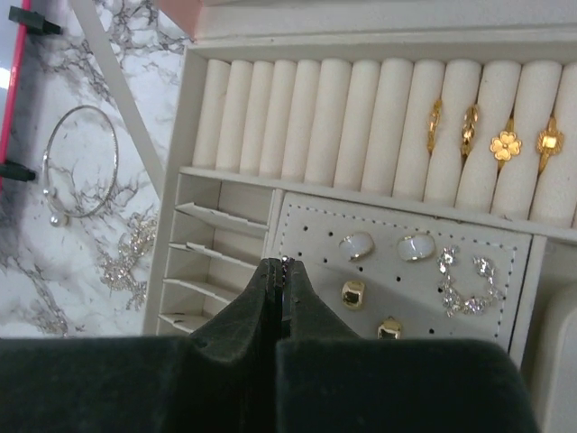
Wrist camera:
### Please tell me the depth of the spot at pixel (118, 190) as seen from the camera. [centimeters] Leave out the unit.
35.2

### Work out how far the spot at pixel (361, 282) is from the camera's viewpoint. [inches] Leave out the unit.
6.3

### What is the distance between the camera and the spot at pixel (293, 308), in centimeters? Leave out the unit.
9.4

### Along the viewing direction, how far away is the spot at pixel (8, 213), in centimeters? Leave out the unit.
44.1

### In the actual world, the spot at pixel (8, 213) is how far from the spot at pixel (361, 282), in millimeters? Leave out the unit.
444

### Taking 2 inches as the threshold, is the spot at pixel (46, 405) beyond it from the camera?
nope

